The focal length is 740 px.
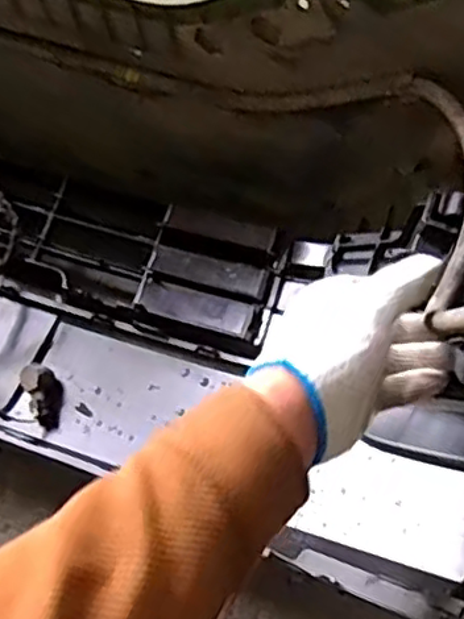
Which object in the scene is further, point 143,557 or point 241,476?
point 241,476

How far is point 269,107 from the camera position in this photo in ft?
2.275

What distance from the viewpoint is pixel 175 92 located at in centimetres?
72.0

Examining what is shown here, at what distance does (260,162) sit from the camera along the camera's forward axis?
0.765 metres

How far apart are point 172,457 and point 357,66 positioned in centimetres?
38.6

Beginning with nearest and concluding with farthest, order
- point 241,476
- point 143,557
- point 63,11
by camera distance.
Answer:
point 143,557, point 241,476, point 63,11

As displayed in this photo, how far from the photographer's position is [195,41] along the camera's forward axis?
0.654m

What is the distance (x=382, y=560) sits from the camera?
0.538 meters

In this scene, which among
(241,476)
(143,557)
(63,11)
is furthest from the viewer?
(63,11)

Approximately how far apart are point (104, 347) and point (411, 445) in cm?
34.8

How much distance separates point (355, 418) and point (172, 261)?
14.99 inches

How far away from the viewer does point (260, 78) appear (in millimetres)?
663

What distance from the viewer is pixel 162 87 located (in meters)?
0.719

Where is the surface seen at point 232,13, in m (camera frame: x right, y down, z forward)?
(0.002, -0.233, 0.613)

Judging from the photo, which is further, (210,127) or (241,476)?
(210,127)

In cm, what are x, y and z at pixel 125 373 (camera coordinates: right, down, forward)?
(-10.6, 6.5, 75.8)

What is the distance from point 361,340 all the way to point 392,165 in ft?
1.170

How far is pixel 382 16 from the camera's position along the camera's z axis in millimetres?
554

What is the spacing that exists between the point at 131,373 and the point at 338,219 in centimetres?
26.0

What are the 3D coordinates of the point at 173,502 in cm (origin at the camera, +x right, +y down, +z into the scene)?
(-2.7, 9.0, 34.2)

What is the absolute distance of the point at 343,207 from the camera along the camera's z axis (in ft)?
2.442

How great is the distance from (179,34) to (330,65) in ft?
0.437
